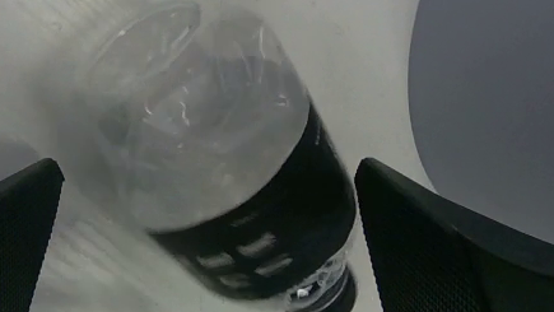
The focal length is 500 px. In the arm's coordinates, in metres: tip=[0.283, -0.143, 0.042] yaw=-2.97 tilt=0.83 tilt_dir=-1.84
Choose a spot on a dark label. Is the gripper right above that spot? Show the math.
Dark label: pixel (305, 204)
Spot straight below the gripper: (201, 197)
Offset right in the picture ~ 0.017 m
Offset up in the picture ~ 0.003 m
Picture right, in the arm's axes = (cos(yaw), sin(yaw)) = (cos(-2.97), sin(-2.97)) = (-0.985, -0.171)
Picture up, in the arm's axes = (-sin(yaw), cos(yaw)) = (0.171, -0.985)
Move = offset right * picture right + offset up * picture up = 0.017 * (-0.985, -0.171) + 0.003 * (0.171, -0.985) = (-0.016, -0.006) m
New position = tip + move = (0.283, -0.143) + (-0.016, -0.006) = (0.267, -0.149) m
Length of the move = sqrt((-0.016)**2 + (-0.006)**2) = 0.017 m
Lined up (within 0.02 m)? 0.017 < 0.02, so yes
